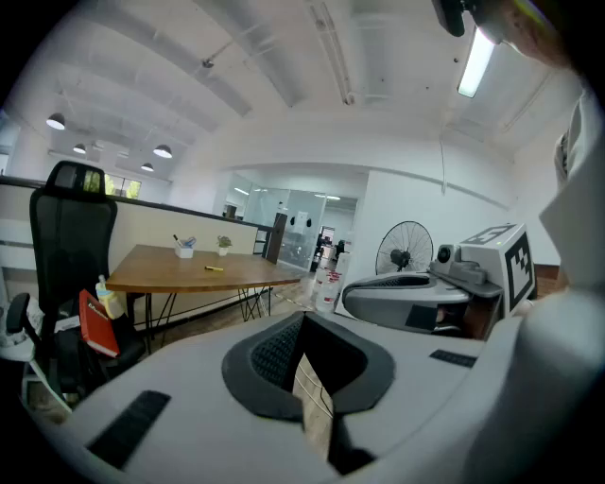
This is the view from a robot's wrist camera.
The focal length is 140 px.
- Looking at this photo, what's the depth of point [285, 305]? In metres, please.
- 1.92 meters
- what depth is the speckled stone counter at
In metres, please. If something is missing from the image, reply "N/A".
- N/A
- Is point [336, 209] less than 2 meters out from the lens?
- no
